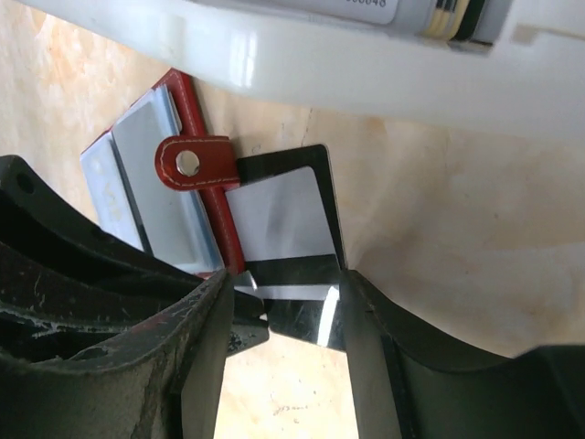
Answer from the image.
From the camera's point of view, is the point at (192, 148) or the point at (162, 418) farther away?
The point at (192, 148)

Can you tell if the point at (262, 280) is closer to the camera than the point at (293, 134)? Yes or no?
No

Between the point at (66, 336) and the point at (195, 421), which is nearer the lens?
The point at (195, 421)

